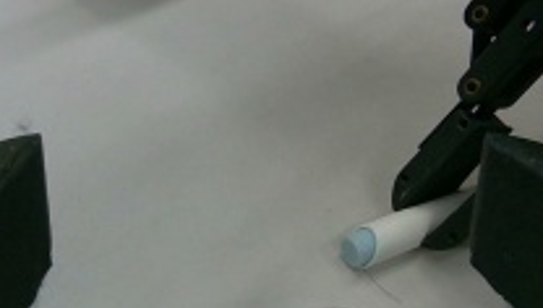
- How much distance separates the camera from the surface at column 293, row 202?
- 0.20 meters.
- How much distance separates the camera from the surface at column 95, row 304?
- 0.16 meters.
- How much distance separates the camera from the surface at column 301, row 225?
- 0.19 meters.
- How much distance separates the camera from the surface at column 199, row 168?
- 0.20 meters.
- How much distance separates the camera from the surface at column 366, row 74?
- 0.25 meters.
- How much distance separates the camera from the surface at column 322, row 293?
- 0.18 meters.
